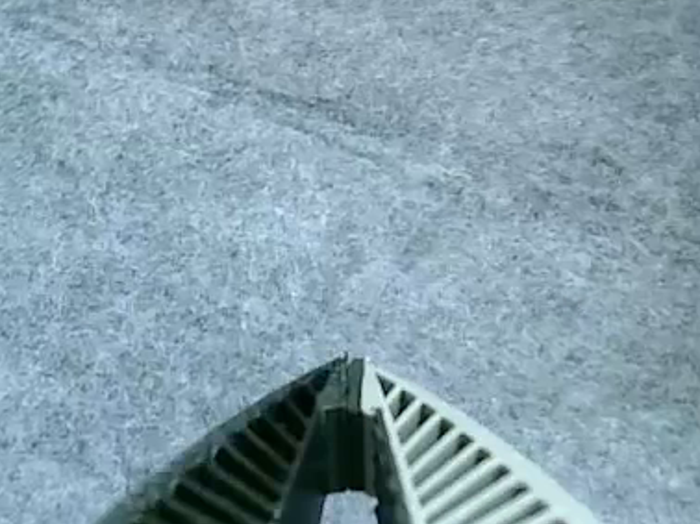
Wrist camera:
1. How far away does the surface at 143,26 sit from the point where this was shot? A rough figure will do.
9 in.
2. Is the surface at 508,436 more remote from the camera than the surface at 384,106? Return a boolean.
False
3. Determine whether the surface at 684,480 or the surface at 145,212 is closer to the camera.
The surface at 684,480.
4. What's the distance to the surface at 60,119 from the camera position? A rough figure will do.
8 in.
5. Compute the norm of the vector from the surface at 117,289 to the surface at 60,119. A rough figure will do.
2 in.
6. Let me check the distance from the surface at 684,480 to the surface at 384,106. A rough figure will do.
4 in.
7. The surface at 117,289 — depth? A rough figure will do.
7 in.
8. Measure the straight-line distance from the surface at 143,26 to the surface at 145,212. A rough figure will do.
2 in.
